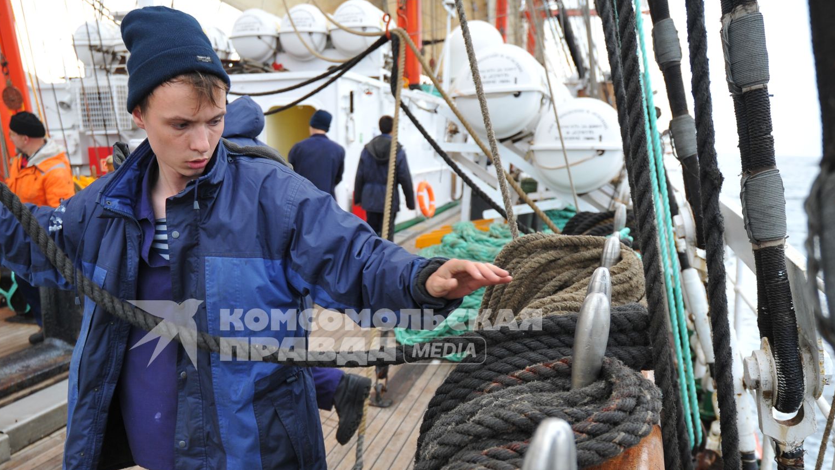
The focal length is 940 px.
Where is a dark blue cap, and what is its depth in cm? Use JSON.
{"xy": [164, 49], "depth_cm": 170.3}
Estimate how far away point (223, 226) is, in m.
1.78
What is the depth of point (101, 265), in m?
1.85
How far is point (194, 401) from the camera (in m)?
1.81
